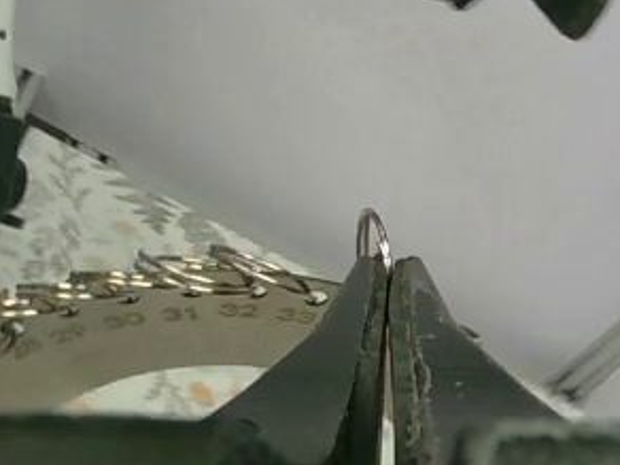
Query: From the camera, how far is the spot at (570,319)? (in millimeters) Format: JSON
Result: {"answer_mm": 1000}
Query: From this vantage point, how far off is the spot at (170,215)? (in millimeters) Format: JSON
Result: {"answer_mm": 776}
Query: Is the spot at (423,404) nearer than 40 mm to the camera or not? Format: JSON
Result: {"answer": false}
